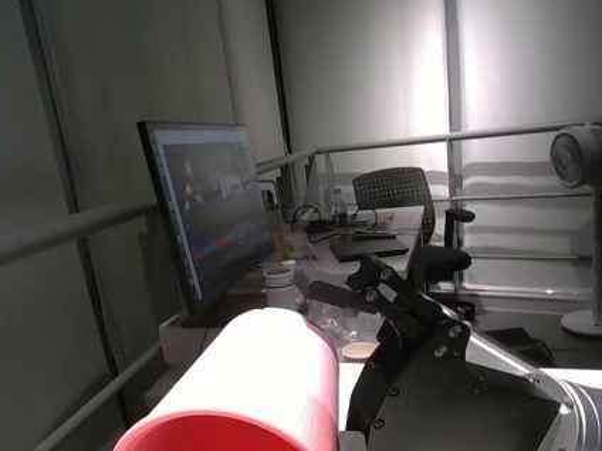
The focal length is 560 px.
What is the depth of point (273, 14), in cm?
316.0
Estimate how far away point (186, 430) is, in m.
0.20
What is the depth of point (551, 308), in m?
3.18
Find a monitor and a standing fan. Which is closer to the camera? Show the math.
Monitor: at (208, 207), depth: about 122.2 cm
Standing fan: at (584, 158), depth: about 241.3 cm
Compare the depths: 122.2 < 241.3
Answer: monitor
